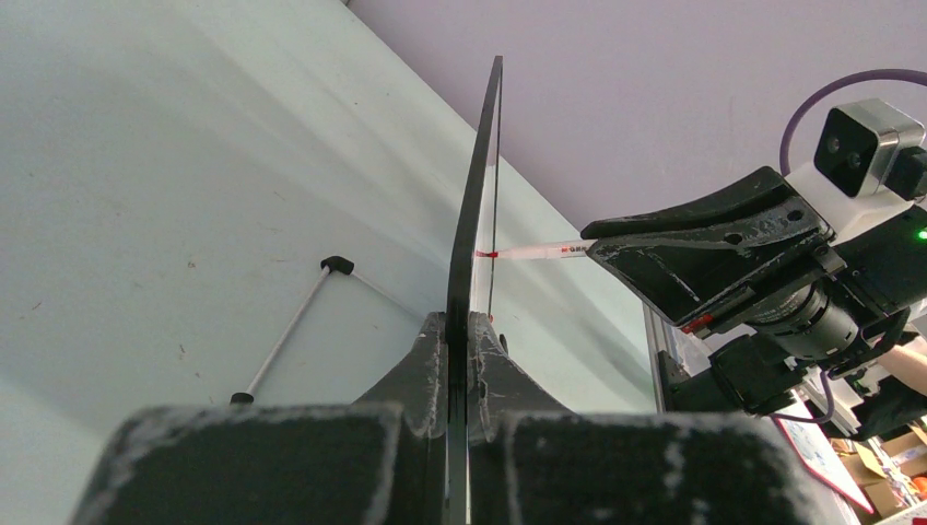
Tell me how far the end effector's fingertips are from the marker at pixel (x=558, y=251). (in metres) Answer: The marker at pixel (x=558, y=251) is 0.158 m away.
